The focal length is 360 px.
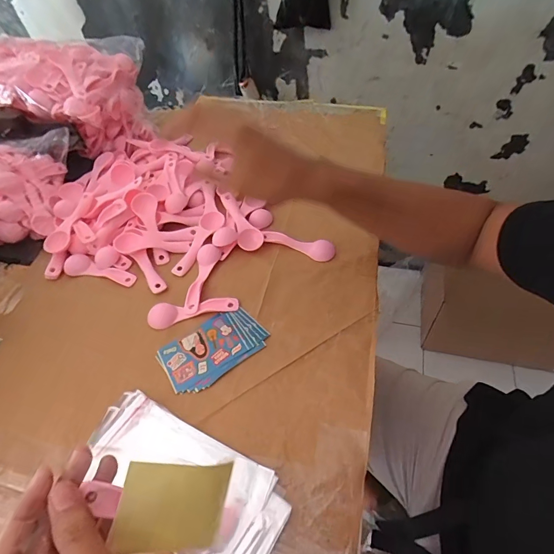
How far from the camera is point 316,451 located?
1.169 feet

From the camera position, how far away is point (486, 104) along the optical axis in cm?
106.6

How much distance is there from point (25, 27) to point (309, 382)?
4.870 feet

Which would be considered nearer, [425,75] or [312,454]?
[312,454]

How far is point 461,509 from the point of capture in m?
0.420

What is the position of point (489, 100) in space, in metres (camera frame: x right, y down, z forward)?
(0.620, -0.517, 1.057)

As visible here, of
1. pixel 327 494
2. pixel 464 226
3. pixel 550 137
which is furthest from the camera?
pixel 550 137

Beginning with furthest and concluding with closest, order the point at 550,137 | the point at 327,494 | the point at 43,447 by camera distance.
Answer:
the point at 550,137, the point at 43,447, the point at 327,494

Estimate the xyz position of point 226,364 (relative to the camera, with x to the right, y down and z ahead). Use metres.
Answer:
(-0.057, 0.098, 0.407)

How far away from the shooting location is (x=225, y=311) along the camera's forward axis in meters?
0.452

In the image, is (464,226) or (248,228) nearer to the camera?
(464,226)

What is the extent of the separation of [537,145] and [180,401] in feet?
4.252

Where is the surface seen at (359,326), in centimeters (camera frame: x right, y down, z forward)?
(10.0, 6.0, 43.8)

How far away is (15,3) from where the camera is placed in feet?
3.673

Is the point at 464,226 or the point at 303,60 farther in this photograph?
the point at 303,60

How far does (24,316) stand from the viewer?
1.554 ft

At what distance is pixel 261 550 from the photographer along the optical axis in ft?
0.998

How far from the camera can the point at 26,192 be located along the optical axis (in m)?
0.559

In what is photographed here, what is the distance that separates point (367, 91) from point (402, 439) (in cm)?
96.7

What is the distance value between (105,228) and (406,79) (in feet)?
3.140

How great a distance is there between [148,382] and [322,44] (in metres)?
1.050

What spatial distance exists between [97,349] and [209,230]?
21.4 cm

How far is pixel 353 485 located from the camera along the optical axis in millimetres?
337
